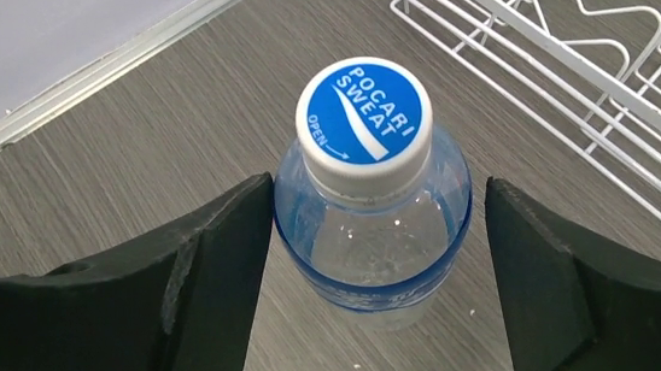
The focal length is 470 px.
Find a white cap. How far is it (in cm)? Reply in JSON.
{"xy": [364, 112], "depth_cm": 9.8}
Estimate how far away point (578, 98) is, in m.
0.302
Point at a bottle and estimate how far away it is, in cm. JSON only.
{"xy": [373, 181], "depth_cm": 9.7}
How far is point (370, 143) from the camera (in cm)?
9.5
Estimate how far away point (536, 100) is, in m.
0.328
